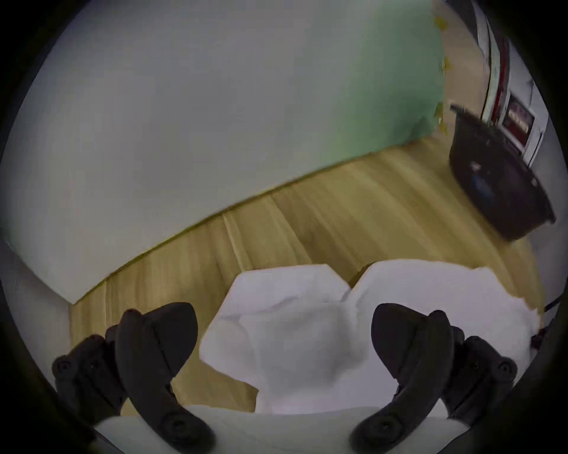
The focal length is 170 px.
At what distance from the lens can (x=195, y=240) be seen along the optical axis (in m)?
0.193

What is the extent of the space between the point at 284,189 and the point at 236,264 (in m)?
0.117

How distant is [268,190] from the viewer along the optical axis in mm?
229

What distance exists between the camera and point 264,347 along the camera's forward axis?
0.396 ft

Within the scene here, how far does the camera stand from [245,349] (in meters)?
0.121

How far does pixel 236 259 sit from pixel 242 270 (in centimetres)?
1.4

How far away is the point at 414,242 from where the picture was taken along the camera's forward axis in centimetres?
16.4

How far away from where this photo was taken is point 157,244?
0.648ft

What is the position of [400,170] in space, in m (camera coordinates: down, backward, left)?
(-0.099, -0.236, -0.200)

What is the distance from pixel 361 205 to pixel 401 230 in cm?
6.1

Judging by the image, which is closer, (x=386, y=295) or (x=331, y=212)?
(x=386, y=295)

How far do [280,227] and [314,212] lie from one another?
0.045 metres

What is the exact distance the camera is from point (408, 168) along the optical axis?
240 millimetres

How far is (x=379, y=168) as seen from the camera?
240 mm

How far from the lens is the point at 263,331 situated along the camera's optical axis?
12.9 cm

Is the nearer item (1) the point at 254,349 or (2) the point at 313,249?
(1) the point at 254,349

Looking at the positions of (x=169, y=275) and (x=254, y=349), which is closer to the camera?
(x=254, y=349)

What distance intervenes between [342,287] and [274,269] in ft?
0.218

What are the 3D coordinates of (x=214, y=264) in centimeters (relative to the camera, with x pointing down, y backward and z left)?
(4.1, -17.4, 7.8)

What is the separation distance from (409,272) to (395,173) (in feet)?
0.563

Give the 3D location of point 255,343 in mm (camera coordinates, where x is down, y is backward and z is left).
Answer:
(101, -123, 25)
